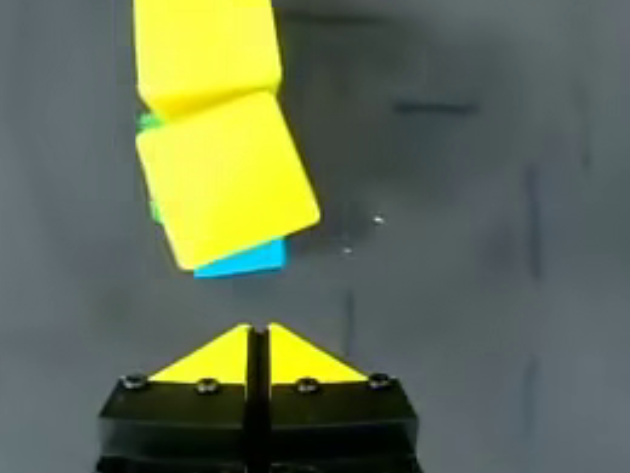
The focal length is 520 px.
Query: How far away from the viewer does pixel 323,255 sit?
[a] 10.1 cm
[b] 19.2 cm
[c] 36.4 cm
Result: b
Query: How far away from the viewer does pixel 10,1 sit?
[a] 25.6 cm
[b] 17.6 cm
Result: b
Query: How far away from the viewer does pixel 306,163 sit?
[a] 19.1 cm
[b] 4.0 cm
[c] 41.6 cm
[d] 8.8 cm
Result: a
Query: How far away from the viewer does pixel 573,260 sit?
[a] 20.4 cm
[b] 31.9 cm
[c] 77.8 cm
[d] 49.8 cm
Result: a
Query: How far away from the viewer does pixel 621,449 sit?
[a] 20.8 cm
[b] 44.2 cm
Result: a
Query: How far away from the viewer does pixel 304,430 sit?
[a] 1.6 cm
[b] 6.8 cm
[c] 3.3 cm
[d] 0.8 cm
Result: b
